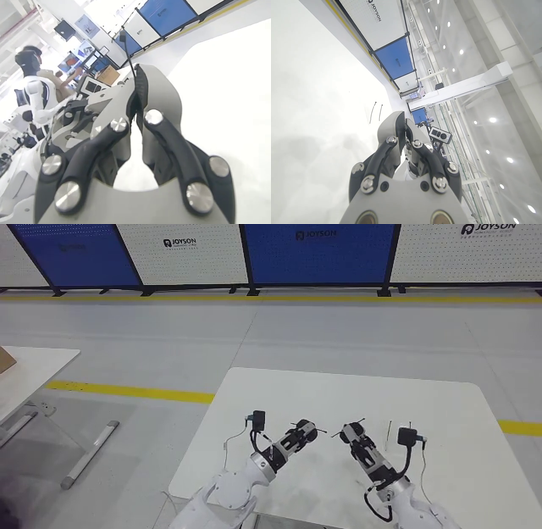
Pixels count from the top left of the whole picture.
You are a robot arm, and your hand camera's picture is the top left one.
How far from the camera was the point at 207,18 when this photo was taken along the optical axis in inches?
101.89

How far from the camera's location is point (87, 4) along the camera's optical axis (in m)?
6.150

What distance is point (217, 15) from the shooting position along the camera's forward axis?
2.331m

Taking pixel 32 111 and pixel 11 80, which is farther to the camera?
pixel 11 80

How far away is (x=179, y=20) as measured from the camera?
3.088 metres

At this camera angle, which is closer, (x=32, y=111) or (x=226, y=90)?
(x=226, y=90)

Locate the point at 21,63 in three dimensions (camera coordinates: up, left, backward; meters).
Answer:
(0.461, 1.053, -1.559)

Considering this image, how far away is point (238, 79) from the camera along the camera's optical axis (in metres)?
0.356

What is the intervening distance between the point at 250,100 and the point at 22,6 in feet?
26.232

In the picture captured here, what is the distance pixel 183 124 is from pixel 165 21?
3.575 m

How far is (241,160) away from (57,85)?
5.566ft

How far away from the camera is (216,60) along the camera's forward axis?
18.37 inches

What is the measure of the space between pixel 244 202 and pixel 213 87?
9.97 inches

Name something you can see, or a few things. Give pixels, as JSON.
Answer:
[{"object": "black zip tie", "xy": [127, 52]}]

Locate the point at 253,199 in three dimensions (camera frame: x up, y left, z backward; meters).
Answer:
(-0.101, -0.144, -0.223)

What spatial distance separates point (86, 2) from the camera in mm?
6111

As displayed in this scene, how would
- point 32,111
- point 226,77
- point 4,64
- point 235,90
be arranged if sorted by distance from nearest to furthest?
1. point 235,90
2. point 226,77
3. point 32,111
4. point 4,64

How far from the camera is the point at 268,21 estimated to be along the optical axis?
0.390m
